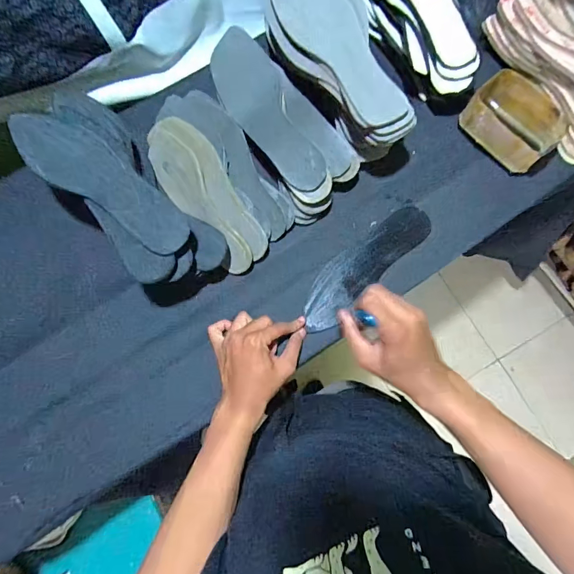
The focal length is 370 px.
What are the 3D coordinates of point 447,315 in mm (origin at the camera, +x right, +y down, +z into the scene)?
(616, 108, 1427)

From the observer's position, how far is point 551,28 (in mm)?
491

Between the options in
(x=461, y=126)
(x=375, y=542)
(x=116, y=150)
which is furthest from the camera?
(x=461, y=126)

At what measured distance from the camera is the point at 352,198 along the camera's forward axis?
0.55m

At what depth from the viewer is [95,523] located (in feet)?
2.43

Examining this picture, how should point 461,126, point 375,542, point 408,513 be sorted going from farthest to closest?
1. point 461,126
2. point 408,513
3. point 375,542

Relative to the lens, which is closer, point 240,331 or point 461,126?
point 240,331

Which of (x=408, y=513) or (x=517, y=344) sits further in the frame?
(x=517, y=344)

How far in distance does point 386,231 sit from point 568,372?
1252 mm

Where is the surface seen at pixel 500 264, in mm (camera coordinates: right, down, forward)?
(803, -83, 1396)

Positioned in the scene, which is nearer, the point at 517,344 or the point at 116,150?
the point at 116,150

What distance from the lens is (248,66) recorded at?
50.7cm

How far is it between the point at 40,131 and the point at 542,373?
1621 millimetres

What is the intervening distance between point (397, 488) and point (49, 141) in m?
0.53

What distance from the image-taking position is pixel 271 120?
0.51m

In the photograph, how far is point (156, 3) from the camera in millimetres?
655

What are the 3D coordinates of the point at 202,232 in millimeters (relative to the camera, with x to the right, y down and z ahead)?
(-108, -70, 479)

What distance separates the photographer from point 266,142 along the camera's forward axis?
20.08 inches

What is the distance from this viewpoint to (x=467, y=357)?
1425 millimetres

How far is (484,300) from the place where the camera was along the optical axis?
1402mm

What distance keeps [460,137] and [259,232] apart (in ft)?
1.11

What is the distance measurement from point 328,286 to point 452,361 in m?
1.11

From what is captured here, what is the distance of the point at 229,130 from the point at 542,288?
1.33 m
